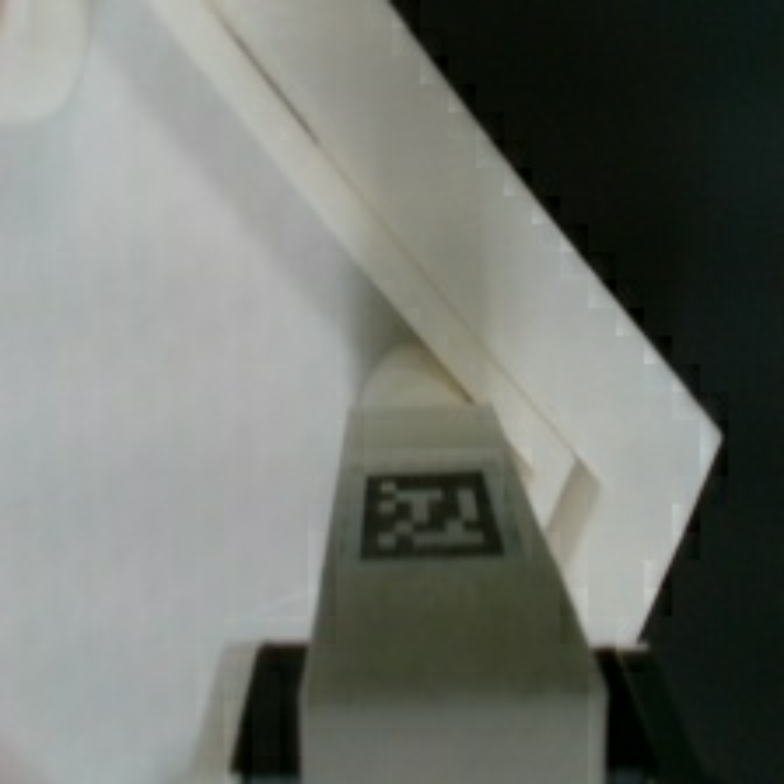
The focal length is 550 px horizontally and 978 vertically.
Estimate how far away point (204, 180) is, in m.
0.138
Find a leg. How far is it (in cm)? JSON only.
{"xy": [435, 526], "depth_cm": 8.0}
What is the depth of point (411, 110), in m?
0.112
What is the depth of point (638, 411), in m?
0.122
